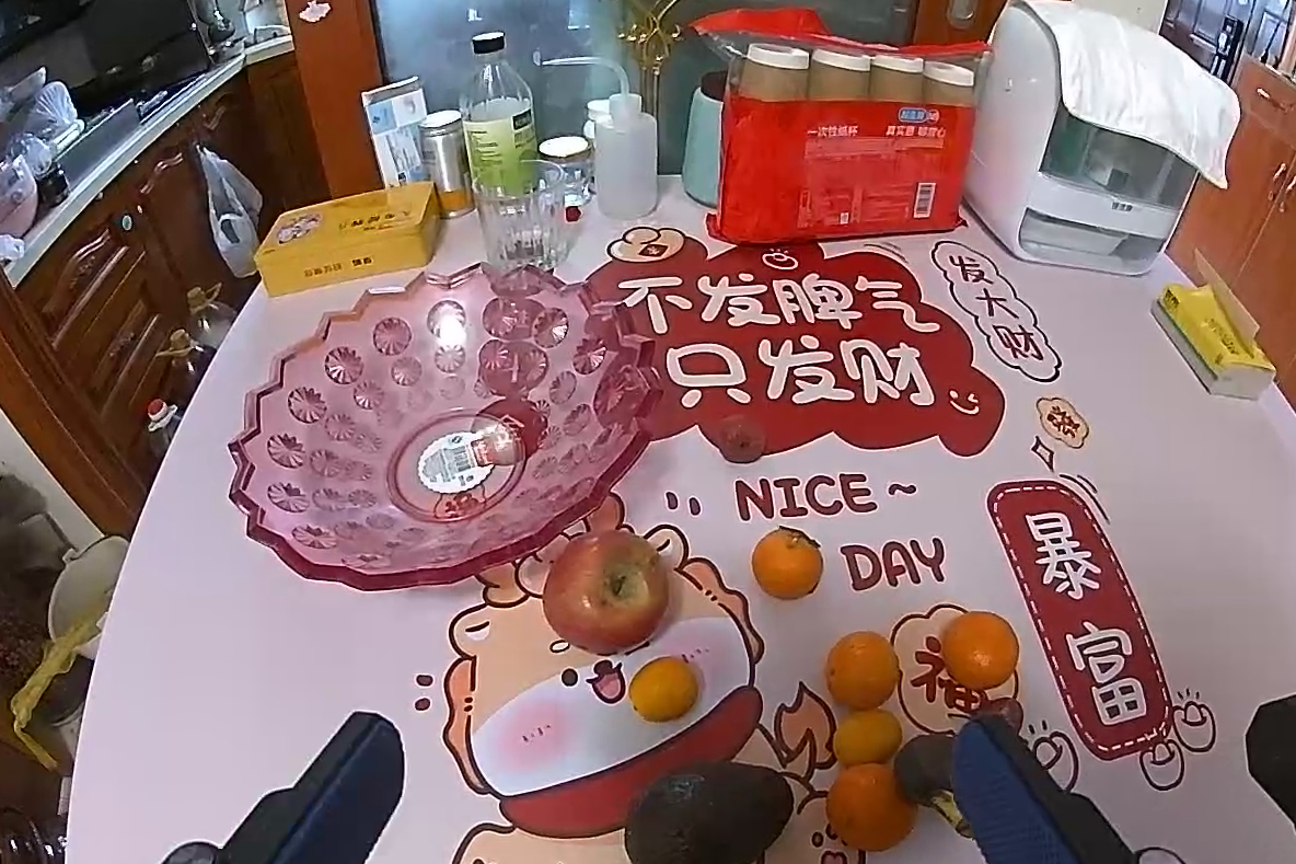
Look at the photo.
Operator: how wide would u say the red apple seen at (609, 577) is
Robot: about 6.3 cm
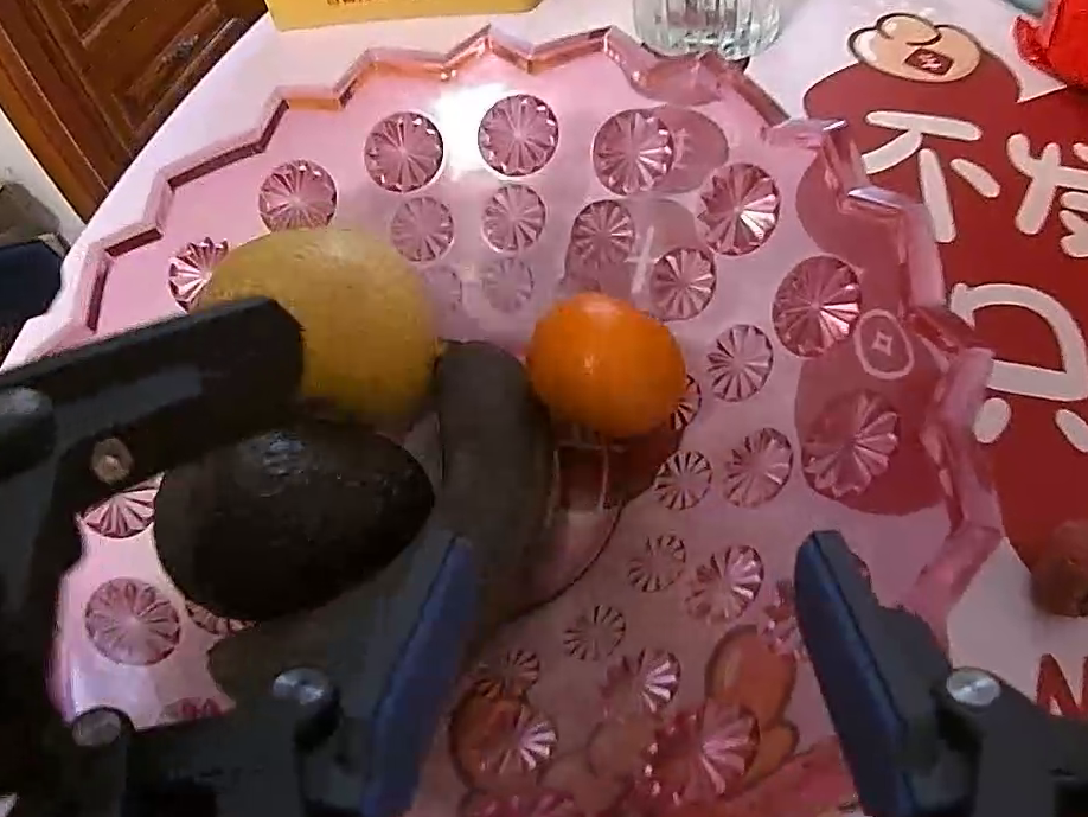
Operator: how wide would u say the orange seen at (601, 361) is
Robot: about 4.5 cm
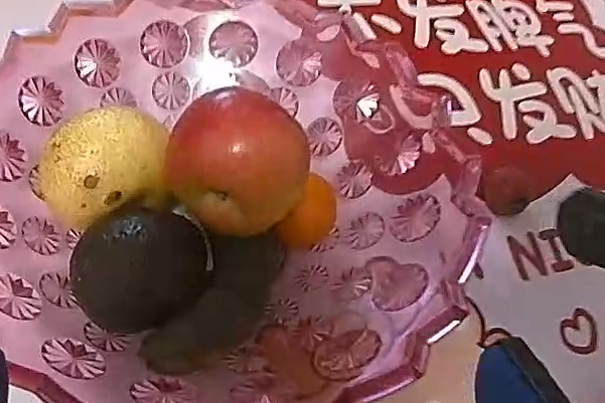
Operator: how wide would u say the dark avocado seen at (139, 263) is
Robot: about 6.7 cm
